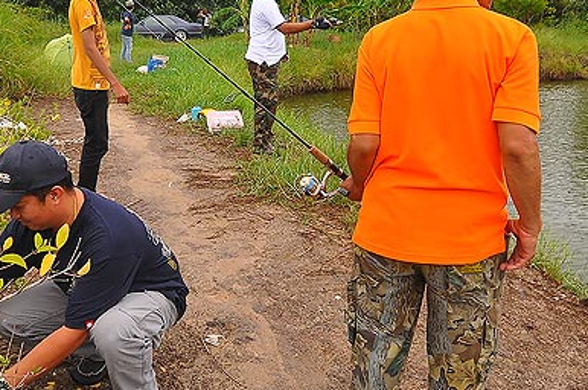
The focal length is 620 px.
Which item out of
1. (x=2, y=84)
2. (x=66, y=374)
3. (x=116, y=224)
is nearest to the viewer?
(x=116, y=224)

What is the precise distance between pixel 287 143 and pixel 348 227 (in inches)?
83.8

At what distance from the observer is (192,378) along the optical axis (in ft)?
9.12

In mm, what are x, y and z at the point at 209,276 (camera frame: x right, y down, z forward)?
(-523, 483, 3762)

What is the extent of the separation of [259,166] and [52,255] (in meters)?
3.95

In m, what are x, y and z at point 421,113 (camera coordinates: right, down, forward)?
(0.36, -0.24, 1.77)

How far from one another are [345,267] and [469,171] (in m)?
2.22

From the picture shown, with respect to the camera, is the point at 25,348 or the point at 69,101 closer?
the point at 25,348

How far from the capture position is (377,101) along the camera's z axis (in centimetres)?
186

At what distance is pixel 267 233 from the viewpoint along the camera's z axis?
443cm

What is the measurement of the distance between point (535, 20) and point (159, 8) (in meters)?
15.1

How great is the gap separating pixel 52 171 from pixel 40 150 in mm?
92

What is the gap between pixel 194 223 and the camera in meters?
4.61

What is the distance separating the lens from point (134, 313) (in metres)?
2.22

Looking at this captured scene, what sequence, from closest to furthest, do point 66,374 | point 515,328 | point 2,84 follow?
point 66,374
point 515,328
point 2,84

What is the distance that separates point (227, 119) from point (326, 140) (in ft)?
4.12

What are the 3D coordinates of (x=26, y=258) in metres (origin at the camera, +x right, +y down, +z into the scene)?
(-0.97, 0.22, 2.20)

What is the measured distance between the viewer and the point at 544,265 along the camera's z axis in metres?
4.30

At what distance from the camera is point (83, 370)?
8.56 feet

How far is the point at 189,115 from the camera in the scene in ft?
26.7

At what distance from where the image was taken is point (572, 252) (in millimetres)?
4988

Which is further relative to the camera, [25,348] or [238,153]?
[238,153]
